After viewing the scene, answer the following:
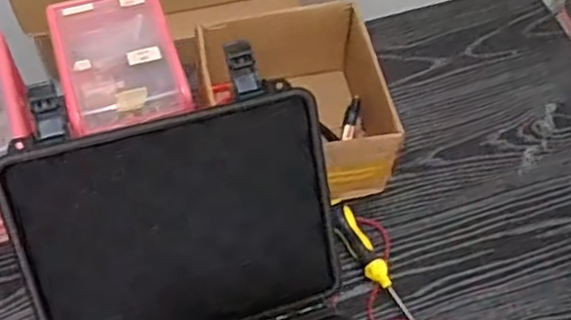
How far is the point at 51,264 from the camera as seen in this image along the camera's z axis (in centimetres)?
57.8

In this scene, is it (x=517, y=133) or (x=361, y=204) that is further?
(x=517, y=133)

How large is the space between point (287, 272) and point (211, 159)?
0.135m

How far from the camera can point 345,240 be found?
0.778 meters

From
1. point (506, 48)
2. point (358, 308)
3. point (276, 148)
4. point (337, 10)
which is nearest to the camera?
point (276, 148)

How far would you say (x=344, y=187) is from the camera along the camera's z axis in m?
0.811

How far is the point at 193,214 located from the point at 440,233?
343 mm

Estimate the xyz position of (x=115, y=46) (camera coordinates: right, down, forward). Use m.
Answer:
(-0.194, -0.130, 0.766)

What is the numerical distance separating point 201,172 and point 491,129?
45.8 centimetres

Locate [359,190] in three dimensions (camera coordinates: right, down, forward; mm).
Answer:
(89, 36, 818)

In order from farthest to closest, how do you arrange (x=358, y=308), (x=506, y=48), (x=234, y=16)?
(x=234, y=16)
(x=506, y=48)
(x=358, y=308)

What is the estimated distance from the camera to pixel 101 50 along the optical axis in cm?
76.3

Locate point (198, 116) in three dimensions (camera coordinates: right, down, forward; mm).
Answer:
(-75, -38, 580)

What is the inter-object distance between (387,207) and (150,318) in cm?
33.0

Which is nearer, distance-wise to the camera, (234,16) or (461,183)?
(461,183)

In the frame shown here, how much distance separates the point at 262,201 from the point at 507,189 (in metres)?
0.383

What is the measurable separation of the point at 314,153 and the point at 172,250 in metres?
0.155

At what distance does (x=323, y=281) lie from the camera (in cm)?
65.1

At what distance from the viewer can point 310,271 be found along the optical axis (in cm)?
64.4

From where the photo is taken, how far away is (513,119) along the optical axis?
0.902 metres

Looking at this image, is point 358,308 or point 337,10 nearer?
point 358,308

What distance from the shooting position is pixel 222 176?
0.604 metres

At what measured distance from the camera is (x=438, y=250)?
0.803m
